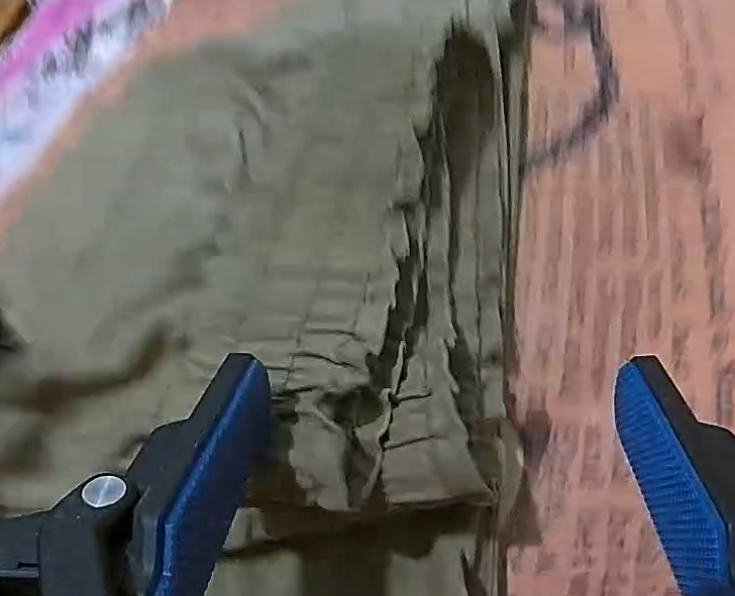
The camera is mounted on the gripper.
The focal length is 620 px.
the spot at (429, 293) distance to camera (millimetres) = 150
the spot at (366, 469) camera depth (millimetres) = 120
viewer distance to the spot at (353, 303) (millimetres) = 141
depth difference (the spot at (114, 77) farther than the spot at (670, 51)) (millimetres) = 121
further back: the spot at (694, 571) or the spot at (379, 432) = spot at (379, 432)
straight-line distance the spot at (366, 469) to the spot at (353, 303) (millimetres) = 39
